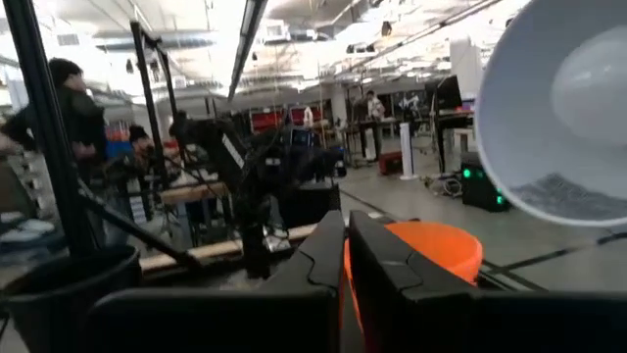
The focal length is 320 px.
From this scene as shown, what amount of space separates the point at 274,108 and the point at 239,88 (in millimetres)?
643

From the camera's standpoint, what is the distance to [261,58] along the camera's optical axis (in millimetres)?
5173

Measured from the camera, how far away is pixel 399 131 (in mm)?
5298

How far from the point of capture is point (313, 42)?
5.243 m

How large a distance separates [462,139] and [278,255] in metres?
3.709

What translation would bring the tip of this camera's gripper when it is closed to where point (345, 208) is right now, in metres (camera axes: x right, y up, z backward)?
(0.378, -0.395, -3.771)

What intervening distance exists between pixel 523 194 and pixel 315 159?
16.05 inches

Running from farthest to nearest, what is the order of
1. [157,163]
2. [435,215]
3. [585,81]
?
[435,215]
[157,163]
[585,81]

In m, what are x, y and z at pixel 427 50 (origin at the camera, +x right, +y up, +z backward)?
(1.856, 2.012, -5.133)

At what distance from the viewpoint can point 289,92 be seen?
5.267 metres

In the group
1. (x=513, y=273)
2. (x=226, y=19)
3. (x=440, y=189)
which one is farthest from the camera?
(x=226, y=19)

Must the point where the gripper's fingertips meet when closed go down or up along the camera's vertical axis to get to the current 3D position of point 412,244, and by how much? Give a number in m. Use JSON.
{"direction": "down", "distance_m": 0.089}

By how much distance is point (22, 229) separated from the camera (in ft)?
9.520

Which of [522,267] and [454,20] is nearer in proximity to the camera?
[522,267]

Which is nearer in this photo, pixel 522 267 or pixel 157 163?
pixel 522 267

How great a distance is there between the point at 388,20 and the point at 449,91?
2032 millimetres

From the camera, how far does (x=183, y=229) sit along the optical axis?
2103 millimetres

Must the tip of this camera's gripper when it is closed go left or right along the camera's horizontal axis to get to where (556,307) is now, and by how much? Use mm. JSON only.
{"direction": "right", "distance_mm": 16}

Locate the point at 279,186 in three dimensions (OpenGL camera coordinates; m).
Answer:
(-0.070, -0.025, -0.658)

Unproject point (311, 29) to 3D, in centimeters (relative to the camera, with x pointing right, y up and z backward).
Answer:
(-3.9, 235.4, -516.0)

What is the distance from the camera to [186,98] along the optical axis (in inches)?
197.53

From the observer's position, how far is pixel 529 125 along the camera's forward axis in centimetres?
20.2

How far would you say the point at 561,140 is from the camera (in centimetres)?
19.4

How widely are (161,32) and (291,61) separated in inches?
79.28

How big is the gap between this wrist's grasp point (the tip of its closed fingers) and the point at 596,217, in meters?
0.129

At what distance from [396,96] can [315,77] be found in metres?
1.371

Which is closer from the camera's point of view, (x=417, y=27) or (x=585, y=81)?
(x=585, y=81)
